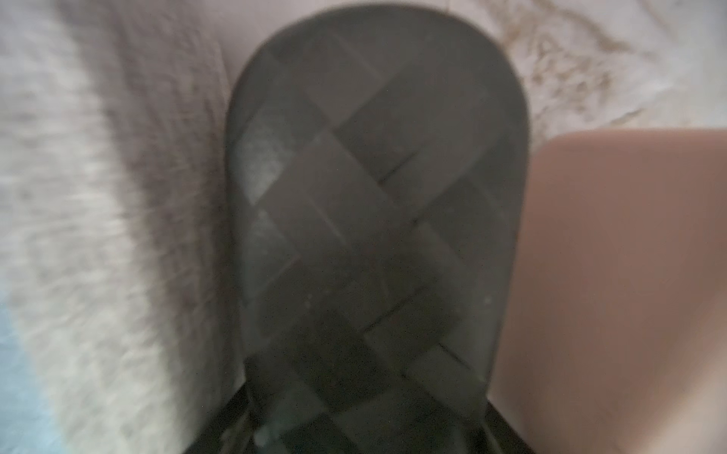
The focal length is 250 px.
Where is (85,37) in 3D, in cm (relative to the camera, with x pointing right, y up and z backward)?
(-4.3, 2.8, -4.0)

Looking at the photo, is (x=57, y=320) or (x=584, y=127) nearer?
(x=57, y=320)

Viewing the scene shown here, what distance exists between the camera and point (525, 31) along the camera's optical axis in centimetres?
8.7

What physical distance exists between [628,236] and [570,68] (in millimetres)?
65

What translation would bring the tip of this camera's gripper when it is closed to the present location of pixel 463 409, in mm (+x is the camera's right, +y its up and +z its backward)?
(24, 11, 36)

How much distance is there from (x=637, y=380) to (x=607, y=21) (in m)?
0.10

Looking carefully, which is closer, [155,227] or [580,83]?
[155,227]

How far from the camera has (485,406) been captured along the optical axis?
0.06 metres

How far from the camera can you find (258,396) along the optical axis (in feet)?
0.20

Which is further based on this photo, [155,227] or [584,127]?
[584,127]

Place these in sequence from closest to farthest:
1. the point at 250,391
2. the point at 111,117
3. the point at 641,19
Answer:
the point at 111,117 < the point at 250,391 < the point at 641,19

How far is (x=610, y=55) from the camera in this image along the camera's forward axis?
9.0cm

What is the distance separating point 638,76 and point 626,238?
74mm

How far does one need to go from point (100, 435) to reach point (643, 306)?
11.9 centimetres

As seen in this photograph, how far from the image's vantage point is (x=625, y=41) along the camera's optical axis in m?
0.09

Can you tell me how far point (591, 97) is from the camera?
9.4cm

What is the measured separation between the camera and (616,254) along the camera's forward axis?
60mm

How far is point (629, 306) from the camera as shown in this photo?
0.183 feet

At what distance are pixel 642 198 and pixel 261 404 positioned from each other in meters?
0.10

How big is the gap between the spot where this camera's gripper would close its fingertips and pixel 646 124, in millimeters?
139

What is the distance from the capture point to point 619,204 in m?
0.06

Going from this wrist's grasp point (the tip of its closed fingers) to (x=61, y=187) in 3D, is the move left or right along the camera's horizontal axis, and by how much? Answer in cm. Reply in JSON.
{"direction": "left", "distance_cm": 4.8}

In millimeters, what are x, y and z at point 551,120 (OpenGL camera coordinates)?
(73, 37, -96)

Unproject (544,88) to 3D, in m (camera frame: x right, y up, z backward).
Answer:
(0.068, 0.047, -0.093)

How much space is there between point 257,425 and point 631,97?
0.16 m

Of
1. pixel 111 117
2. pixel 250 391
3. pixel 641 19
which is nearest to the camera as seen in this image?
pixel 111 117
